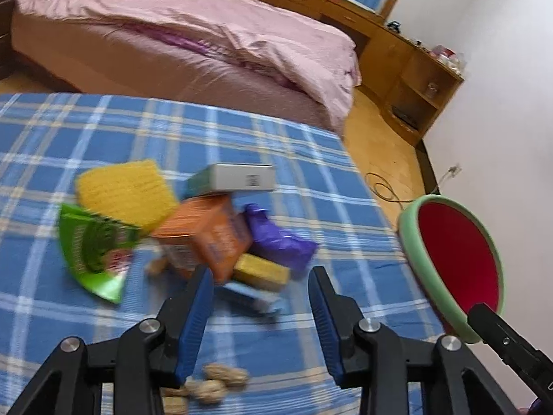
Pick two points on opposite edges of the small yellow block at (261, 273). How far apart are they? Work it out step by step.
Physical size ≈ 2.3 cm
Opposite edges: (256, 288), (266, 260)
Size in pixels = √((266 - 256)² + (288 - 260)²) = 30 px
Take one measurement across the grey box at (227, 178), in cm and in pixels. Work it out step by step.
Physical size ≈ 2.0 cm
Opposite edges: (226, 163), (229, 192)
Size in pixels = √((229 - 226)² + (192 - 163)²) = 29 px
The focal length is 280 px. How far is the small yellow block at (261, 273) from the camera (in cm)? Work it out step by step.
Depth = focal length · physical size / size in pixels = 280 · 2.3 / 30 = 21.5 cm
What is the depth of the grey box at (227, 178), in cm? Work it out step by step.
Depth = focal length · physical size / size in pixels = 280 · 2.0 / 29 = 19.3 cm
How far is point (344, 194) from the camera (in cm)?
35.2
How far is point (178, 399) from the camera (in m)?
0.13
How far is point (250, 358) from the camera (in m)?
0.18
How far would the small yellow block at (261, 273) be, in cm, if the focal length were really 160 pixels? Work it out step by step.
Depth = focal length · physical size / size in pixels = 160 · 2.3 / 30 = 12.3 cm
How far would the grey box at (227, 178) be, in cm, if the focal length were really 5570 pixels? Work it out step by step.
Depth = focal length · physical size / size in pixels = 5570 · 2.0 / 29 = 384.1 cm
